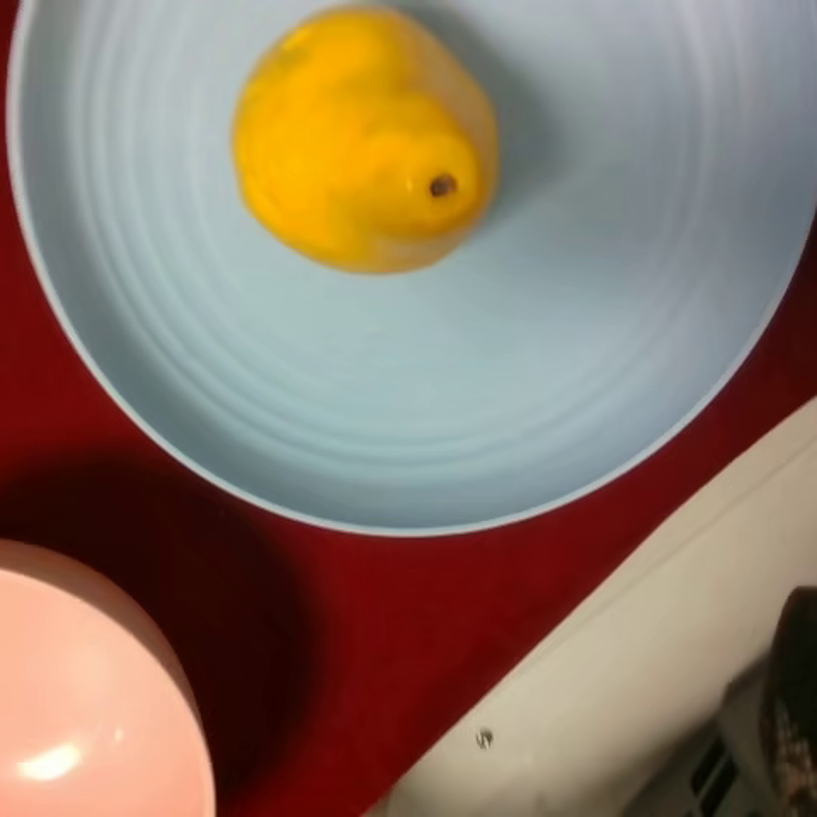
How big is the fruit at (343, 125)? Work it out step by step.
Physical size: about 6.9 cm
Edges: (269, 51), (461, 243)
Size in the image = sqrt((461 - 269)^2 + (243 - 51)^2) = 272 px
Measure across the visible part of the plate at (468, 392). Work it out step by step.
Physical size: about 21.2 cm
Edges: (36, 268), (794, 268)
Size in the image = 794 - 36 = 758 px
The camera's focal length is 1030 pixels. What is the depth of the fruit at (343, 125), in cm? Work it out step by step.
Distance = focal length * physical size / size in the image = 1030 * 6.9 / 272 = 26.1 cm
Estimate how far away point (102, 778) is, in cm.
35.9
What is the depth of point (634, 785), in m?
0.553
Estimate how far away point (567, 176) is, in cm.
31.1
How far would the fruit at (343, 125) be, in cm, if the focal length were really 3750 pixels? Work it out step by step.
Distance = focal length * physical size / size in the image = 3750 * 6.9 / 272 = 95.1 cm
